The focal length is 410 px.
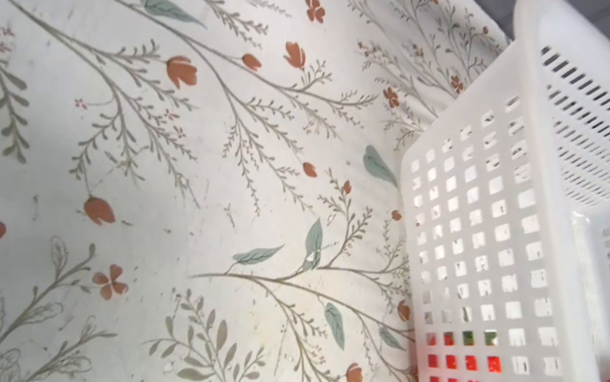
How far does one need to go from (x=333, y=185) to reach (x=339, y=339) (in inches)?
3.12

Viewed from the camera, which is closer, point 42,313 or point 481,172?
point 42,313

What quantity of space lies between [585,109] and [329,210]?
0.183 metres

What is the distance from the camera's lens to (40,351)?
0.132 metres

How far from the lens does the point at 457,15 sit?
380 millimetres

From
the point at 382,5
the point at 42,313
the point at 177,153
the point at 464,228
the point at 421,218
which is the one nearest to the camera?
the point at 42,313

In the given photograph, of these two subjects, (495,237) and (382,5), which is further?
(382,5)

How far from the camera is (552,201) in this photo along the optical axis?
155mm

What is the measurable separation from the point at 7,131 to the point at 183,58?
0.270ft

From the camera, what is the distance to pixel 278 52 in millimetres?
238

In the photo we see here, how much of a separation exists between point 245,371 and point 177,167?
89mm

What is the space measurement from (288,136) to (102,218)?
4.12 inches

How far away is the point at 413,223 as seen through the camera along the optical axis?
247 millimetres

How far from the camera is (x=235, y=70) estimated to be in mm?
215

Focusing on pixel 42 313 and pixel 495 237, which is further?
pixel 495 237

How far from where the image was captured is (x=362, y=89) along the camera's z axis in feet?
0.904

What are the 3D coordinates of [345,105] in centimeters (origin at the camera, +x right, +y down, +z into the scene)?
(2.4, -4.8, 26.1)

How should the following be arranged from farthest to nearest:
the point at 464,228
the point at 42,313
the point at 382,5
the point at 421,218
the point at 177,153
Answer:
the point at 382,5 > the point at 421,218 > the point at 464,228 > the point at 177,153 > the point at 42,313

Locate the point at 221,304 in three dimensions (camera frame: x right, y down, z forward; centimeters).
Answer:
(-3.7, 4.7, 17.6)

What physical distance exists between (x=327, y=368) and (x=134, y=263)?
0.105 meters

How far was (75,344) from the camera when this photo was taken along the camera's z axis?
0.139 metres

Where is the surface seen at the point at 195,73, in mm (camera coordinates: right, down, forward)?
(-53, -52, 200)

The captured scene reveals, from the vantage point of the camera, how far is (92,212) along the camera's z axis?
15.5cm
